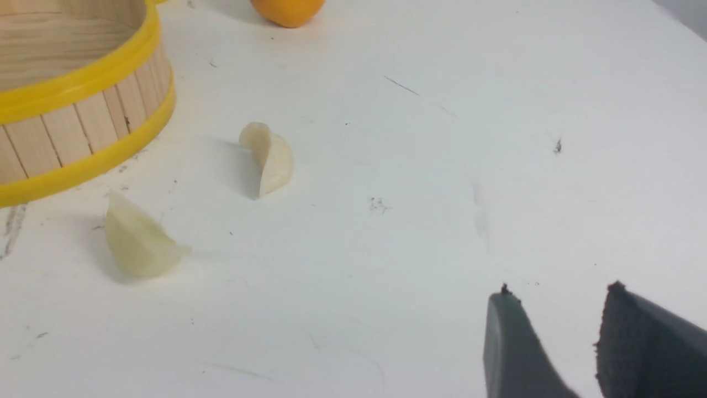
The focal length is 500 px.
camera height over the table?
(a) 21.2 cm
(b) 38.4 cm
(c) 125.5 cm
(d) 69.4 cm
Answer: (a) 21.2 cm
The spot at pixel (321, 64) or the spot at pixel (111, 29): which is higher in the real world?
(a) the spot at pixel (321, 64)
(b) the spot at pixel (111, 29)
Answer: (b) the spot at pixel (111, 29)
